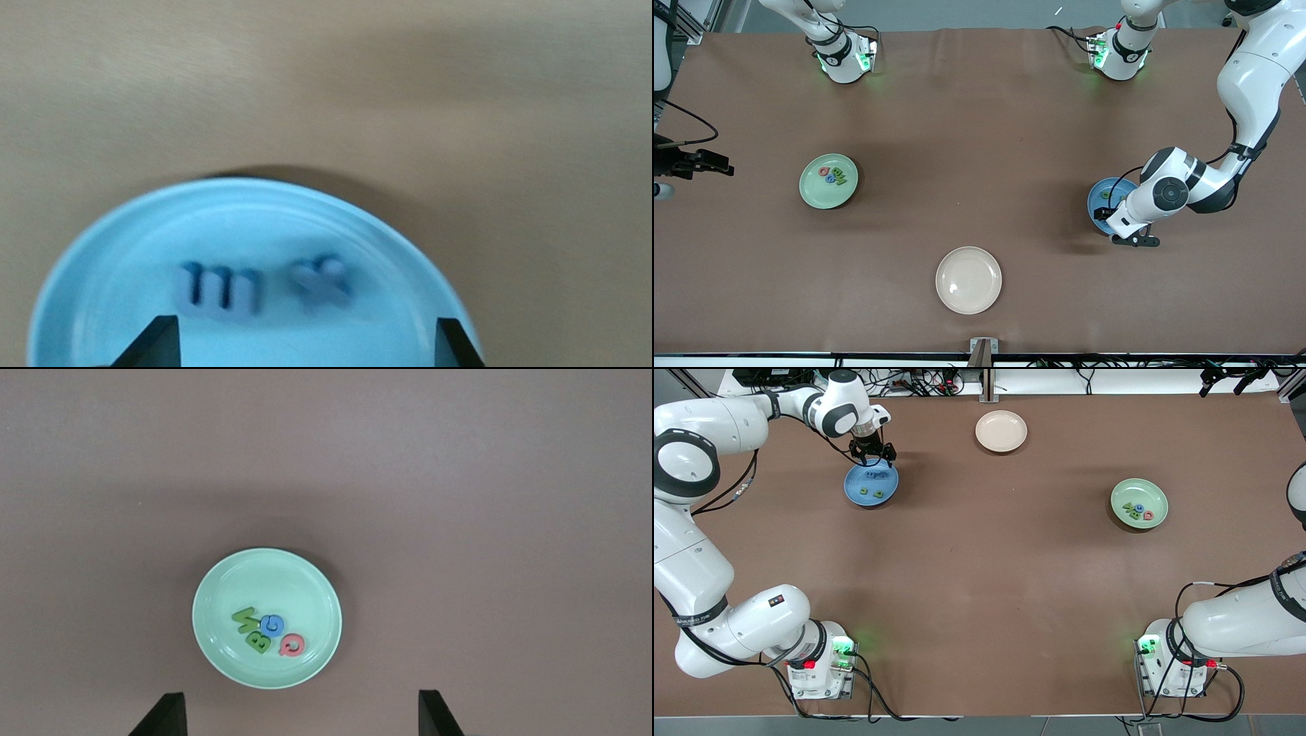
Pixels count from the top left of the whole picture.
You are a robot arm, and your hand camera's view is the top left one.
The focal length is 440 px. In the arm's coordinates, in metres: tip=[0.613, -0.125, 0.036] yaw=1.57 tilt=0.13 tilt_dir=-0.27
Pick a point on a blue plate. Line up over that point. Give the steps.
Blue plate: at (96, 274)
Going straight down, the gripper lands at: (314, 299)
Gap right in the picture ~ -0.097 m
Gap up in the picture ~ 0.014 m
Picture right, in the arm's axes = (cos(yaw), sin(yaw)) = (cos(1.57), sin(1.57)) = (0.001, 1.000)
Picture up, in the arm's axes = (-sin(yaw), cos(yaw)) = (-1.000, 0.001)
Move = gap right * picture right + gap up * picture up = -0.097 * (0.001, 1.000) + 0.014 * (-1.000, 0.001) = (-0.014, -0.097) m
Target = tip + move = (0.613, -0.125) + (-0.014, -0.097) = (0.599, -0.222) m
Distance to move = sqrt((-0.014)**2 + (-0.097)**2) = 0.098 m
Lined up before the move (within 0.02 m)? 0.098 >= 0.02, so no
